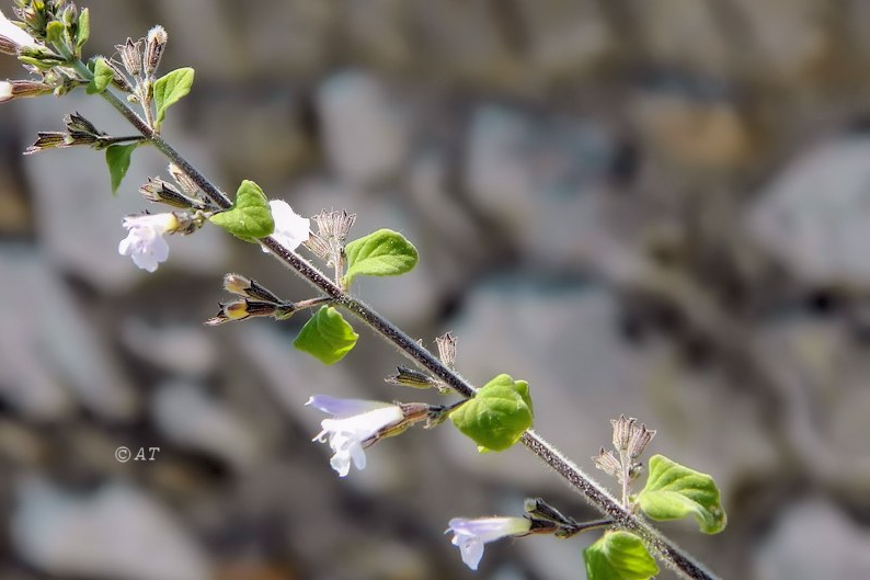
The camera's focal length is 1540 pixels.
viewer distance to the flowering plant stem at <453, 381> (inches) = 7
